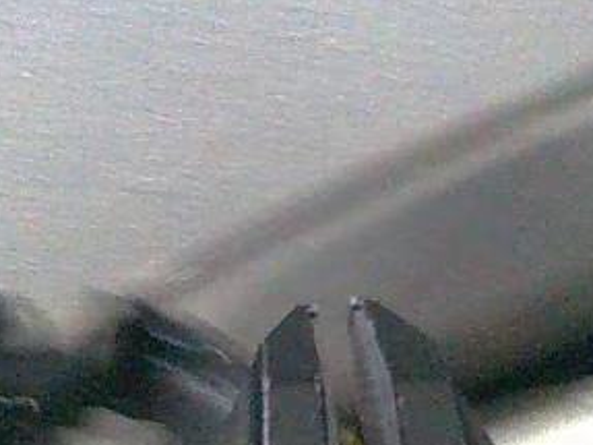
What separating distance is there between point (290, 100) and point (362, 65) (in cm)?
4.6

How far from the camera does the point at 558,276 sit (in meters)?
0.315

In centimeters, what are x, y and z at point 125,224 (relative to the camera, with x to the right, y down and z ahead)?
(-9.7, 0.1, 46.5)

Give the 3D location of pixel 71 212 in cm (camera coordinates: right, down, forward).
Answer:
(-12.4, -0.6, 45.2)

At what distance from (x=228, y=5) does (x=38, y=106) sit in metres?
0.112

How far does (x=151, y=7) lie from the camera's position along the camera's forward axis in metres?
0.423

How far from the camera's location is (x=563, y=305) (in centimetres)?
31.8

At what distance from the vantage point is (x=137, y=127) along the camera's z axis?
44.6 centimetres

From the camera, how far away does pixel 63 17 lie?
1.343 ft

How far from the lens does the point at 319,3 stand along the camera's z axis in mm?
456

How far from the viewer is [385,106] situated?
0.493 meters

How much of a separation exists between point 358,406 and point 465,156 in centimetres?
22.5

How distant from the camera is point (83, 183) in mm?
448

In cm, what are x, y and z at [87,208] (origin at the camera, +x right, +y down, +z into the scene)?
(-11.5, -0.8, 45.4)

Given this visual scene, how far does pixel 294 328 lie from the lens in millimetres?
97
